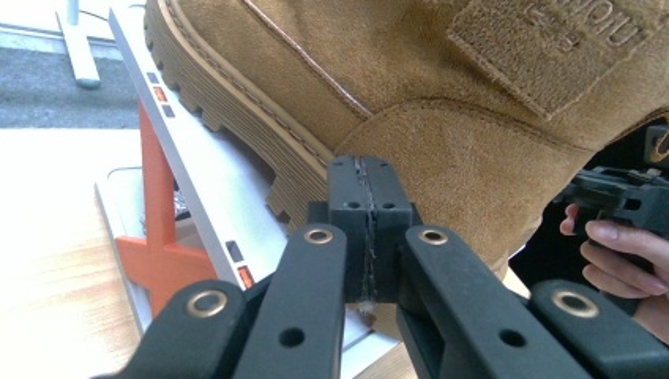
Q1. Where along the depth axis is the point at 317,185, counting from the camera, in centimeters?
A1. Around 14.8 cm

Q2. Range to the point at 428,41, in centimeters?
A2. Around 12.9 cm

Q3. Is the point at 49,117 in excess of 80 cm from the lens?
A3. Yep

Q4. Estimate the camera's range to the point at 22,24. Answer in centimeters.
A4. Around 122.1 cm

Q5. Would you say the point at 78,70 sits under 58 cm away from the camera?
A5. Nope

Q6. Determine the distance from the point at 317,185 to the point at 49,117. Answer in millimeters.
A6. Around 1262 mm

